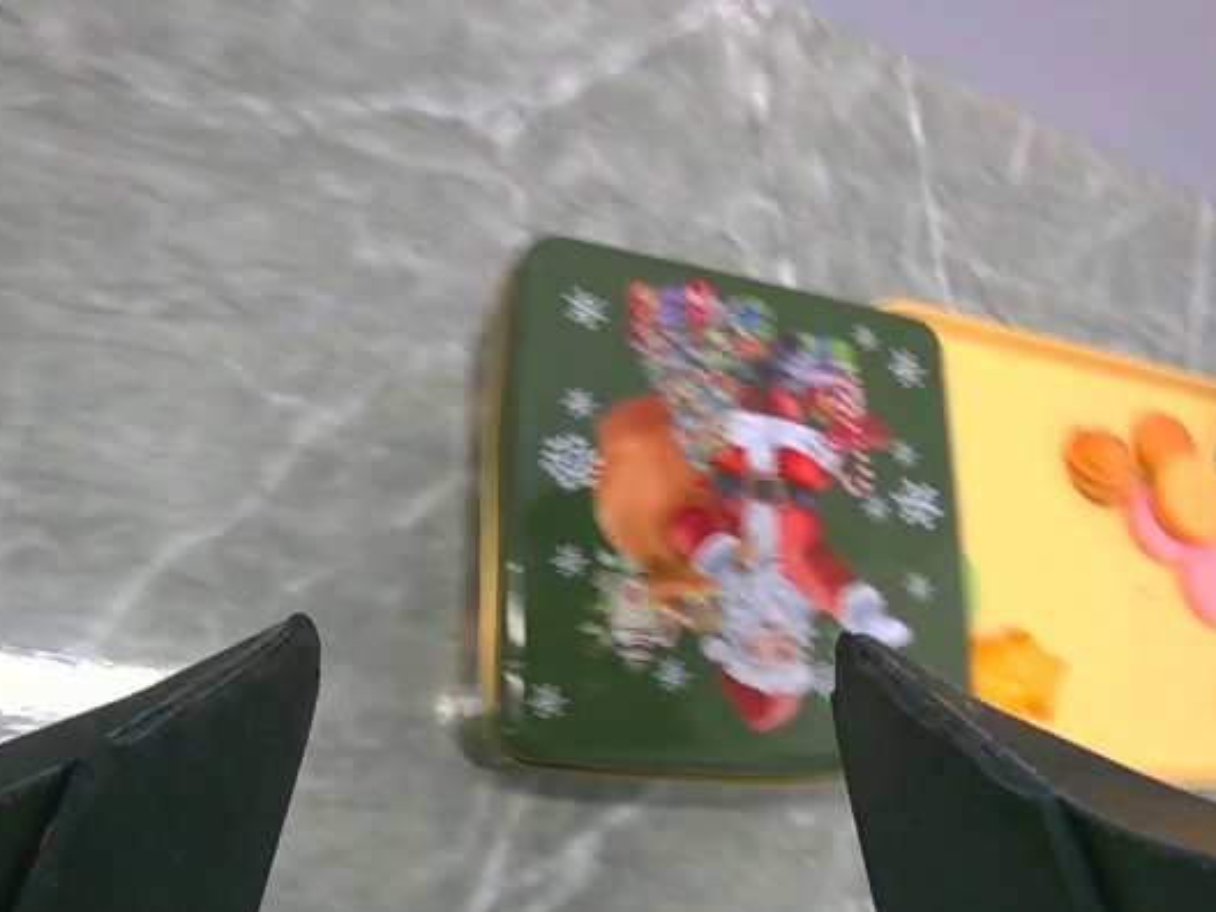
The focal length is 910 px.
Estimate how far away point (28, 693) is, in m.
0.263
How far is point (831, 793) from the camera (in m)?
0.353
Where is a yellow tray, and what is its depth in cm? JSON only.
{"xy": [1064, 576], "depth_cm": 43.2}
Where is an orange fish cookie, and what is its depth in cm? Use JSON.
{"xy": [1097, 456], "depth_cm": 44.9}
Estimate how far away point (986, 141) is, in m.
0.510
